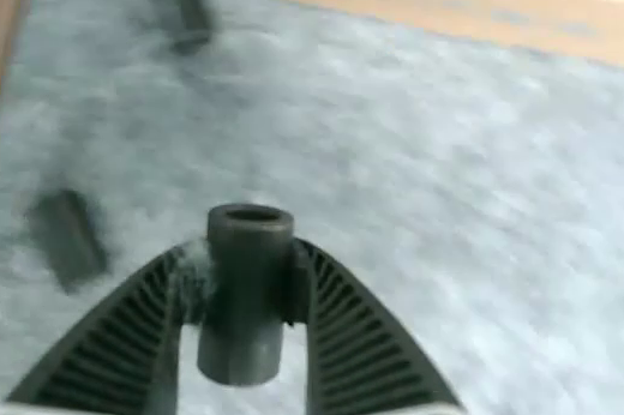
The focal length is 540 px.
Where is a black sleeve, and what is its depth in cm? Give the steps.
Location: (246, 296)
Edge pixels: (245, 385), (258, 205)
Apparent size = sqrt((258 - 245)^2 + (385 - 205)^2) = 180 px
Actual size ≈ 3.9 cm
Distance = focal length * actual size / apparent size = 540 * 3.9 / 180 = 11.7 cm
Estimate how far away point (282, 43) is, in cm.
20.6
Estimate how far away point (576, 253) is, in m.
0.193
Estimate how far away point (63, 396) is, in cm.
7.9
